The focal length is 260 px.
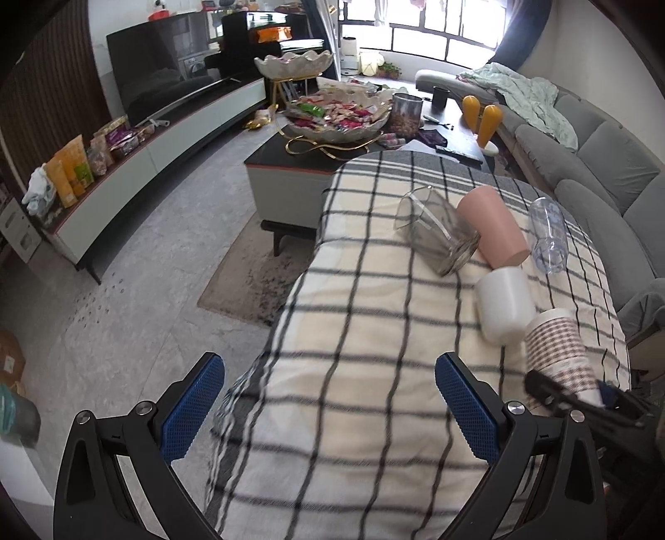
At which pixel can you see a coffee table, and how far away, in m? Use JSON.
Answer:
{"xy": [290, 175], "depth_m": 0.611}

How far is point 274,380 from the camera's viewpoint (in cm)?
22.3

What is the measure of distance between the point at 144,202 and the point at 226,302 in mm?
1032

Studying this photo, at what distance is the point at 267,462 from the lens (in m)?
0.173

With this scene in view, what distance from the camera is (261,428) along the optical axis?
0.636ft

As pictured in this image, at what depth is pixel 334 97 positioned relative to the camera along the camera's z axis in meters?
0.642

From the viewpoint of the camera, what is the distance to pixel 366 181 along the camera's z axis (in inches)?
15.56

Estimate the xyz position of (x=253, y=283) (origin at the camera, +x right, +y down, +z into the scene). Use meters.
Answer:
(-0.271, 0.003, 0.882)

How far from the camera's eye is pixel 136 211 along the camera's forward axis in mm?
1167

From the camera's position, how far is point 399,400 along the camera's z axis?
0.689ft

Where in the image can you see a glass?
(437, 232)

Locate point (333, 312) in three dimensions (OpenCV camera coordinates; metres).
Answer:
(0.004, 0.031, 0.263)

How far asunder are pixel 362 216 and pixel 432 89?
2340mm

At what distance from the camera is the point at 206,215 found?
43.96 inches

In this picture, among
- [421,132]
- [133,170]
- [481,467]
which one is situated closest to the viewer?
[481,467]

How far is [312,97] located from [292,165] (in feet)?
0.890

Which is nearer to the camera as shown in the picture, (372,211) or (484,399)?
(484,399)

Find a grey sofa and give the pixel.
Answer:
(602, 165)

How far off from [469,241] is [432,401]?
16.8 centimetres

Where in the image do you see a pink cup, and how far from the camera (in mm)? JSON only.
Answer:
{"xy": [494, 224], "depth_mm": 269}

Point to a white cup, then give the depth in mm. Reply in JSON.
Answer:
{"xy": [503, 303], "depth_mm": 209}

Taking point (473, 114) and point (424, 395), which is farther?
point (473, 114)

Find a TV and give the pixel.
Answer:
(166, 67)
